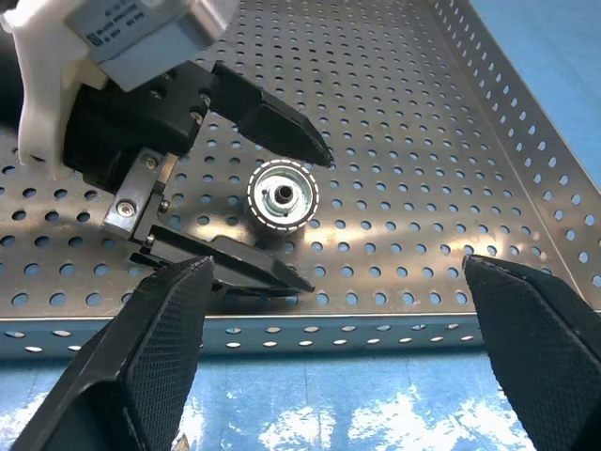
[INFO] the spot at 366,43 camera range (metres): 0.364
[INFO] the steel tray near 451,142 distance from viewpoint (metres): 0.294
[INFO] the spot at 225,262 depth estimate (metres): 0.154
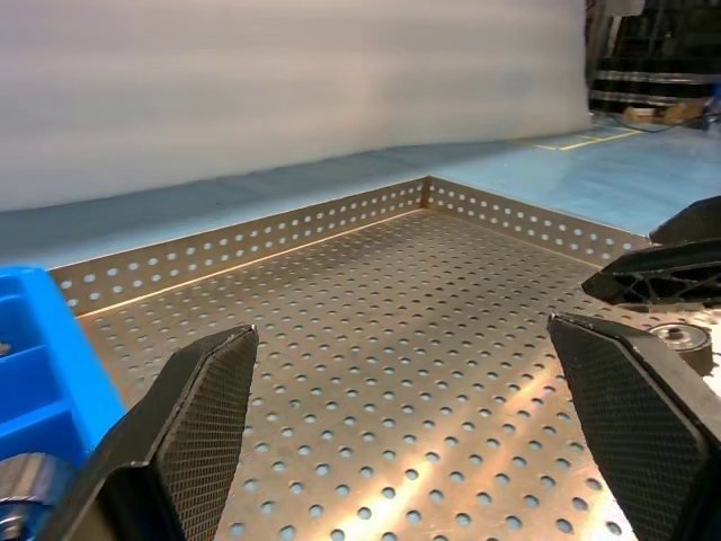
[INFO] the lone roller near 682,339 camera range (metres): 0.260
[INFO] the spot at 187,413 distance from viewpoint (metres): 0.068
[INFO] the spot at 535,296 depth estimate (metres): 0.353
